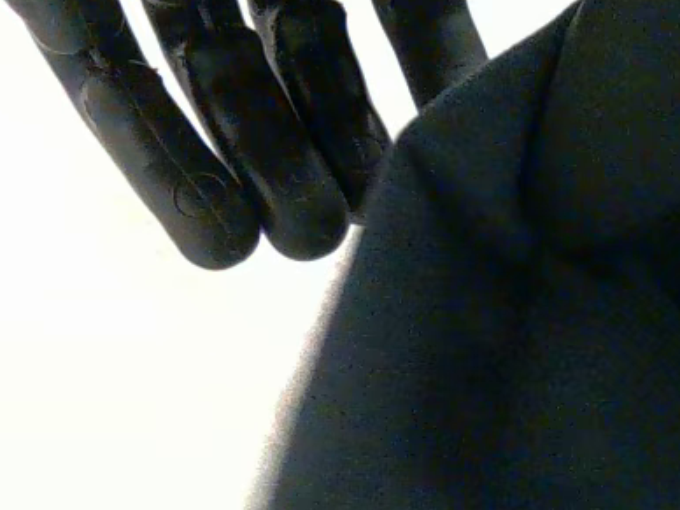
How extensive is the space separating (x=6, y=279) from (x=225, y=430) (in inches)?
9.27

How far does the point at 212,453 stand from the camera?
0.651m

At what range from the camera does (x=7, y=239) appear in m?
0.610

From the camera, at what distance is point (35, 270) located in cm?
61.5

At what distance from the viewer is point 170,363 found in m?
0.648

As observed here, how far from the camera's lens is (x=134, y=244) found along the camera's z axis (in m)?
0.652

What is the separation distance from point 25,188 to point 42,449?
0.227m

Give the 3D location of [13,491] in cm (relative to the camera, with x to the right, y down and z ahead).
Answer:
(-27.0, 19.7, 58.1)

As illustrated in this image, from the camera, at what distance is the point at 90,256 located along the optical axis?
63.5 centimetres

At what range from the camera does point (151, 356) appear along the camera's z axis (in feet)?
2.109

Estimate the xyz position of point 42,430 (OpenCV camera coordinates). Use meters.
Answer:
(-0.252, 0.150, 0.597)

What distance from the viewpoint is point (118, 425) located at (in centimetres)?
62.2

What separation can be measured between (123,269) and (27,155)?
130mm

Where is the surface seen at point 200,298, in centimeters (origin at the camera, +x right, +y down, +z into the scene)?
(-13.3, 4.2, 66.9)

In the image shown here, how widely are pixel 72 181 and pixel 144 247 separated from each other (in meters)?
0.086

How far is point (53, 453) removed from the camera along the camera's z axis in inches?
23.51
